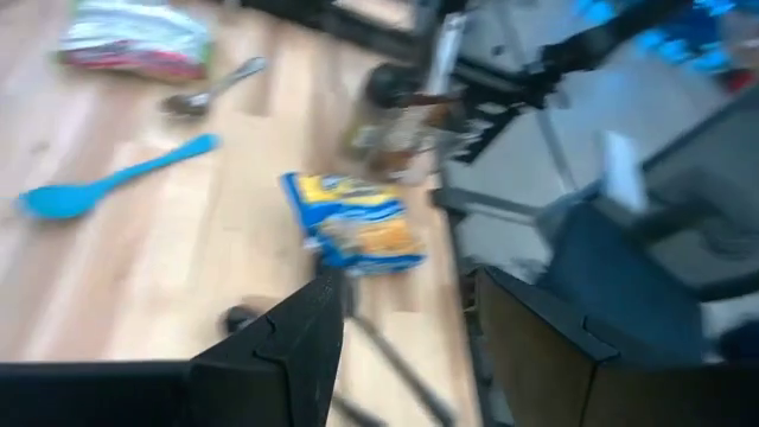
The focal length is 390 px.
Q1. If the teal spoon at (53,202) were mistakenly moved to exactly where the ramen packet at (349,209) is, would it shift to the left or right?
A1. Right.

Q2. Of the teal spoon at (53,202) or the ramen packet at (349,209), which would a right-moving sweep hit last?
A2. The ramen packet.

